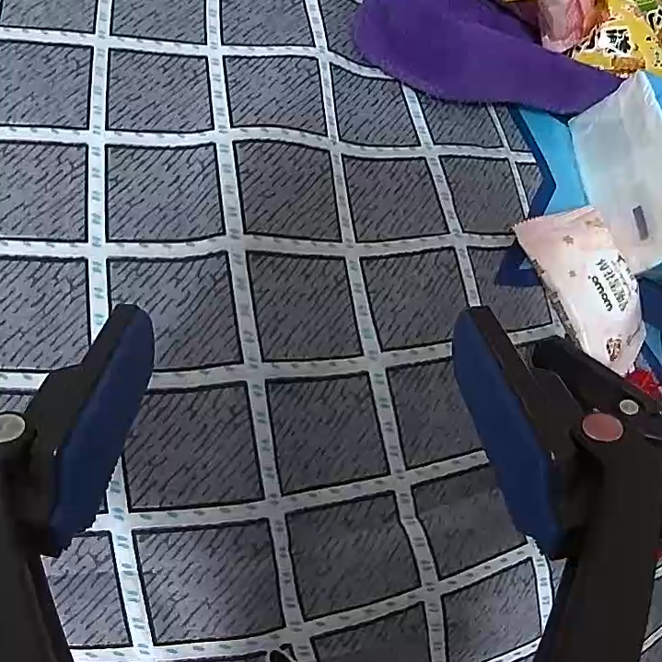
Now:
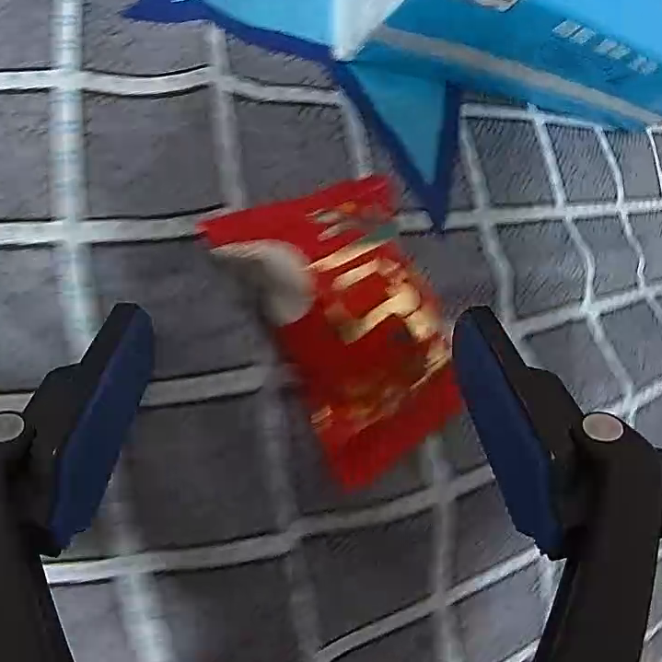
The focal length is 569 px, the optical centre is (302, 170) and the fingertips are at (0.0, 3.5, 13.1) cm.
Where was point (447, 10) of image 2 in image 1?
out of view
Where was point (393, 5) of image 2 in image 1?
[659, 259]
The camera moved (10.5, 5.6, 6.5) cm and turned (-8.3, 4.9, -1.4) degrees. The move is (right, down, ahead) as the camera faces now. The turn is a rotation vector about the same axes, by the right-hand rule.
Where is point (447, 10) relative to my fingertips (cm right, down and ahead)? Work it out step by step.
In image 1: out of view, so can't triangulate
Depth by eye ≈ 14.8 cm
Right of the camera ≈ 4.0 cm
Down from the camera ≈ -4.4 cm
From the fingertips = (right, down, depth) - fingertips = (4.0, -4.4, 14.8) - (0.0, 3.5, 13.1) = (4.0, -7.9, 1.7) cm
Between the fingers? no
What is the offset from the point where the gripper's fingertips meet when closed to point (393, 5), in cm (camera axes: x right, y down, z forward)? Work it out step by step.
In image 1: (659, 259)
Lens distortion: too large to triangulate
Depth by eye ≈ 14.9 cm
Right of the camera ≈ 2.5 cm
Down from the camera ≈ -4.5 cm
From the fingertips = (right, down, depth) - fingertips = (2.5, -4.5, 14.9) - (0.0, 3.5, 13.1) = (2.5, -8.0, 1.8) cm
Between the fingers? no
